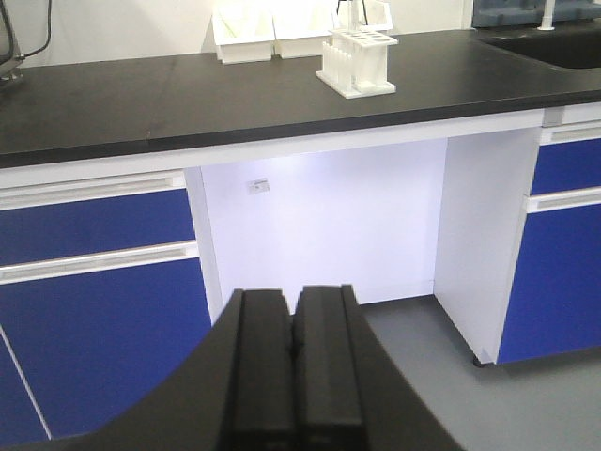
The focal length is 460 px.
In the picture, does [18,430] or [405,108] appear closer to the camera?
[405,108]

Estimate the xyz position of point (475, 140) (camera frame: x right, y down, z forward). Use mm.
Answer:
(439, -155, 1102)

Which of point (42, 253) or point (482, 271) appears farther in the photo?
point (482, 271)

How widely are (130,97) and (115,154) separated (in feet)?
0.925

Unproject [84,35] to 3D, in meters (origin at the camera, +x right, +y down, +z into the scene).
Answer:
(-0.588, -0.491, 1.345)

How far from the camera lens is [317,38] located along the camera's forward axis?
4.029 feet

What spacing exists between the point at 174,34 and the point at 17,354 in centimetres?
94.3

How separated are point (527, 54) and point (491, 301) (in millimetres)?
713

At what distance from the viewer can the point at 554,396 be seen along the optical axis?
1.142 meters

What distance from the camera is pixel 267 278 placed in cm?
137.3

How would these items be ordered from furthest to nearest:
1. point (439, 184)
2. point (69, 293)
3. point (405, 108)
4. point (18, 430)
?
1. point (439, 184)
2. point (18, 430)
3. point (69, 293)
4. point (405, 108)

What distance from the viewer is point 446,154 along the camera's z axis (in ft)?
4.158

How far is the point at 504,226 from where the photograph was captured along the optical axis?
40.58 inches

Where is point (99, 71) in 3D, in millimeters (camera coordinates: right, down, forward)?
(-505, -356, 1239)

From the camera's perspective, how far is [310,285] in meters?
1.394

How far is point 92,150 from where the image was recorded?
75.0cm

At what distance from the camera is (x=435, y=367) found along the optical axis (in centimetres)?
125.4

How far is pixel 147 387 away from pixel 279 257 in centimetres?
49.5

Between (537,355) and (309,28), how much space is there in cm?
109.3

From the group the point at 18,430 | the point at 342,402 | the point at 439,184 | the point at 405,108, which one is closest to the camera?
the point at 342,402

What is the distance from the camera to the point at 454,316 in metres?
1.352

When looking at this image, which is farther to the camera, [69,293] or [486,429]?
[486,429]

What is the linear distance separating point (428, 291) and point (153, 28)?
116.4 cm
